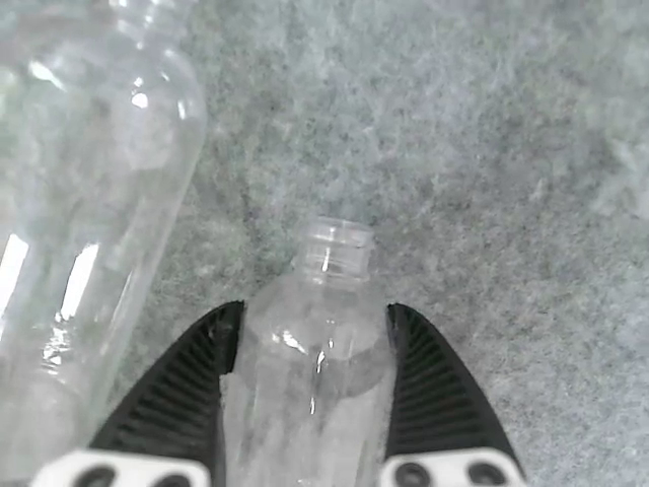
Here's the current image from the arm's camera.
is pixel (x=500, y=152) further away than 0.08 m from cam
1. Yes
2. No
1.
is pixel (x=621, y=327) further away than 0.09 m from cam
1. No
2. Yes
2.
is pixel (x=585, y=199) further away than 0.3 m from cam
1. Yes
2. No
2.
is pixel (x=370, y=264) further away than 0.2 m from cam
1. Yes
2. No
2.
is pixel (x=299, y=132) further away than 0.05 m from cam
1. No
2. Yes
2.
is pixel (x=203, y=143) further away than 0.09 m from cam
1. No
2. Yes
2.
